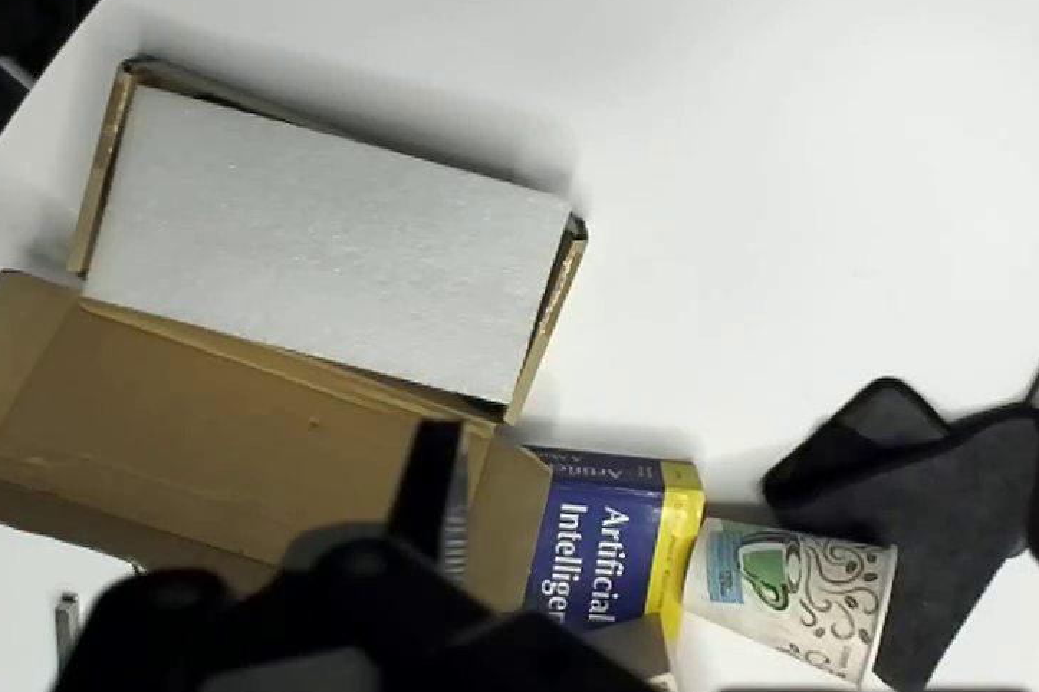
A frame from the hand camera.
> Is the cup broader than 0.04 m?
yes
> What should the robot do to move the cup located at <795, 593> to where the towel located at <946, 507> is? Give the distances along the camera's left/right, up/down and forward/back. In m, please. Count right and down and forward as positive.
0.103, -0.043, 0.041
